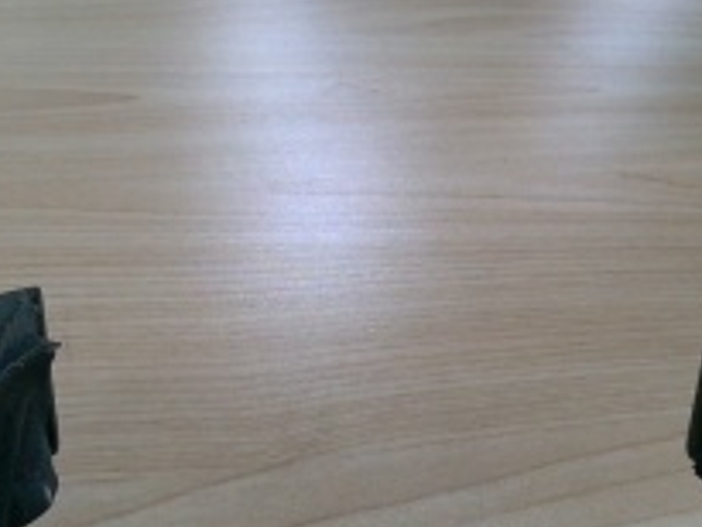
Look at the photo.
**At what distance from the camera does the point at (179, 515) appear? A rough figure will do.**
13cm

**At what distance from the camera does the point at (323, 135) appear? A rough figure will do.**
24cm

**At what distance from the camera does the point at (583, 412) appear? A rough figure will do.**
17cm

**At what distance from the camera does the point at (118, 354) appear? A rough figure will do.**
16cm

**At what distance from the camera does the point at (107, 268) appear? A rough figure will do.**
18cm

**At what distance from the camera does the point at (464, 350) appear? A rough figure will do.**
17cm

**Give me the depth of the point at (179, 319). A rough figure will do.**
17cm

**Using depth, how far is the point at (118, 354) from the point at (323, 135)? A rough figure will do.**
11cm

